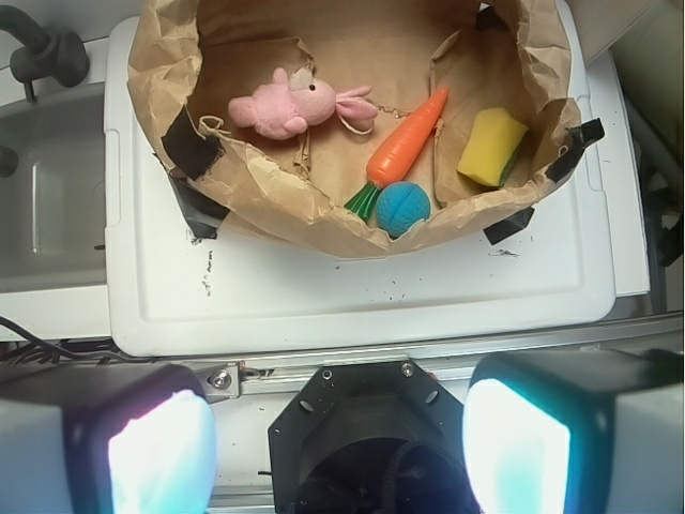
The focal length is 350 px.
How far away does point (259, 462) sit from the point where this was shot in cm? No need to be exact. 26
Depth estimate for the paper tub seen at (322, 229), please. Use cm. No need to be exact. 16
